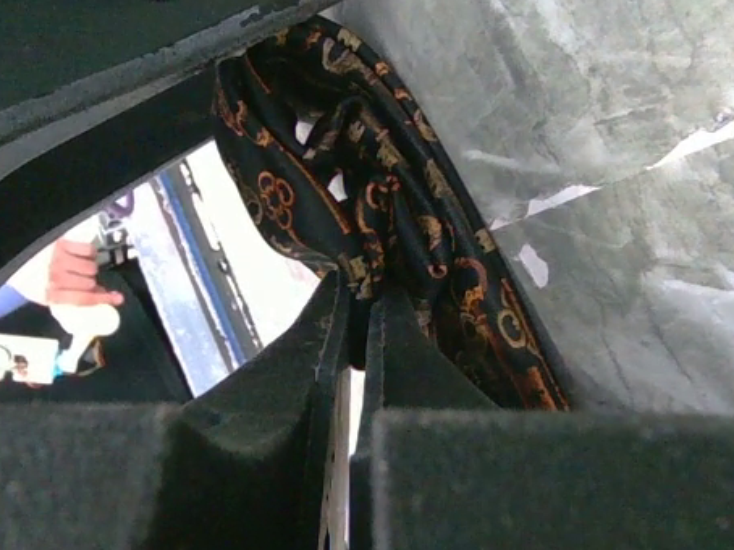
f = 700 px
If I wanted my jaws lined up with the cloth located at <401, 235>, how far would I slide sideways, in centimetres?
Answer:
right: 0.7 cm
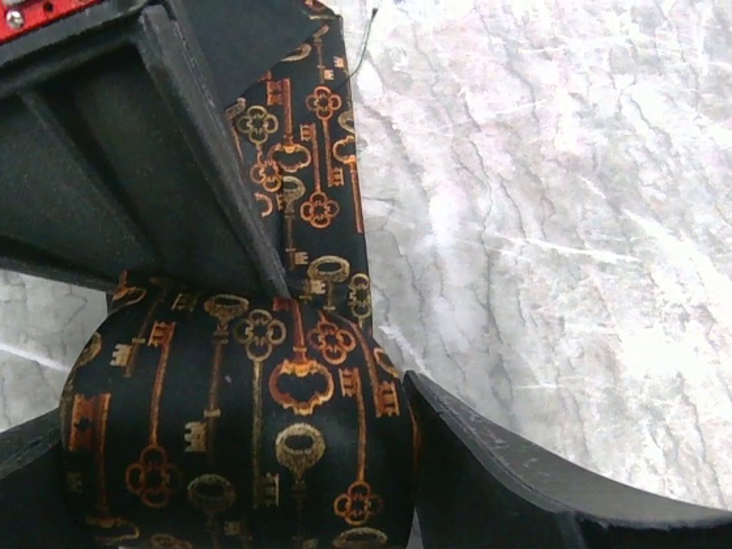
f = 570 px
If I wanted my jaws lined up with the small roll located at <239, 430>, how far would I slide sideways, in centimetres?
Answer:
left: 0.4 cm
